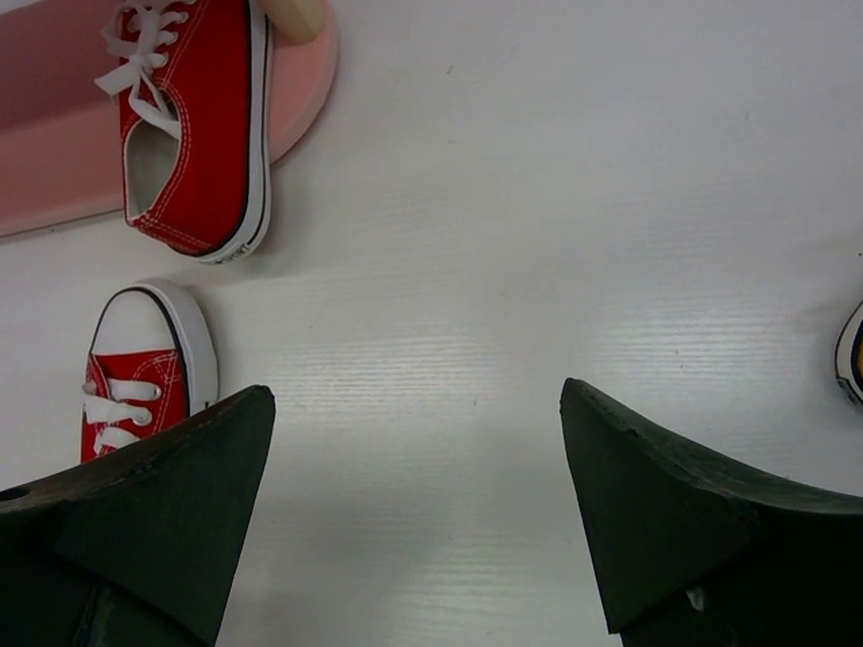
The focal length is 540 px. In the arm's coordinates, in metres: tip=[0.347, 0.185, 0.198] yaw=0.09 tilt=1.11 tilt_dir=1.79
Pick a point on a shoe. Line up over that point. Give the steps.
Shoe: pixel (190, 80)
Spot straight below the gripper: (501, 420)
Offset right in the picture ~ -0.149 m
Offset up in the picture ~ 0.183 m
Picture right, in the arm's axes = (cos(yaw), sin(yaw)) = (cos(0.09), sin(0.09)) = (0.996, 0.090)
Picture up, in the arm's axes = (-sin(yaw), cos(yaw)) = (-0.090, 0.996)
Move = offset right * picture right + offset up * picture up = -0.149 * (0.996, 0.090) + 0.183 * (-0.090, 0.996) = (-0.165, 0.169) m
New position = tip + move = (0.347, 0.185) + (-0.165, 0.169) = (0.182, 0.354) m
Length of the move = sqrt((-0.165)**2 + 0.169**2) = 0.236 m
Lined up to begin with (within 0.02 m)? 0.236 >= 0.02, so no
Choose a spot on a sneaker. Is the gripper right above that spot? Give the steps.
Sneaker: pixel (151, 363)
Spot straight below the gripper: (501, 420)
Offset right in the picture ~ -0.214 m
Offset up in the picture ~ 0.039 m
Picture right, in the arm's axes = (cos(yaw), sin(yaw)) = (cos(0.09), sin(0.09)) = (0.996, 0.090)
Picture up, in the arm's axes = (-sin(yaw), cos(yaw)) = (-0.090, 0.996)
Move = offset right * picture right + offset up * picture up = -0.214 * (0.996, 0.090) + 0.039 * (-0.090, 0.996) = (-0.217, 0.020) m
New position = tip + move = (0.347, 0.185) + (-0.217, 0.020) = (0.130, 0.205) m
Length of the move = sqrt((-0.217)**2 + 0.020**2) = 0.218 m
Lined up (within 0.02 m)? 0.218 >= 0.02, so no
